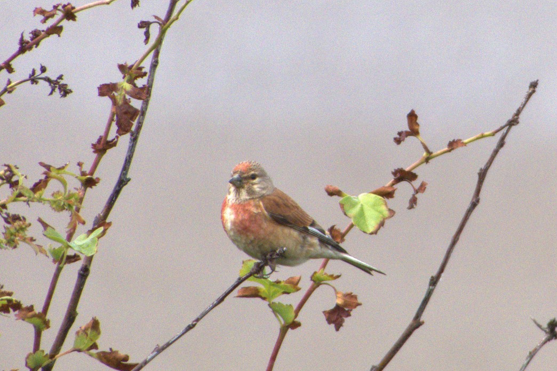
width (the withered leaf seen at (x=116, y=360)) - 0.013 m
the withered leaf seen at (x=116, y=360) distance from viewpoint - 0.818 m
